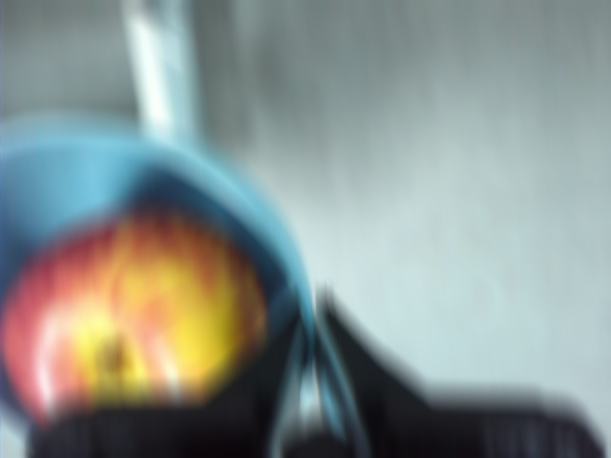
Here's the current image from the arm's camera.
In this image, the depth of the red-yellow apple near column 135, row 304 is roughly 12 cm.
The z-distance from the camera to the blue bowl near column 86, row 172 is 14 cm.
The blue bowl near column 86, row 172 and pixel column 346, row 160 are 16 cm apart.
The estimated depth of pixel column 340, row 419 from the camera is 9 cm.
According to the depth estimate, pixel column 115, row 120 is 30 cm from the camera.
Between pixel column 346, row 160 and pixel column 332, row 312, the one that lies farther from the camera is pixel column 346, row 160.
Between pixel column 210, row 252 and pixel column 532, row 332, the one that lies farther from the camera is pixel column 532, row 332.
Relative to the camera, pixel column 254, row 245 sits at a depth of 15 cm.
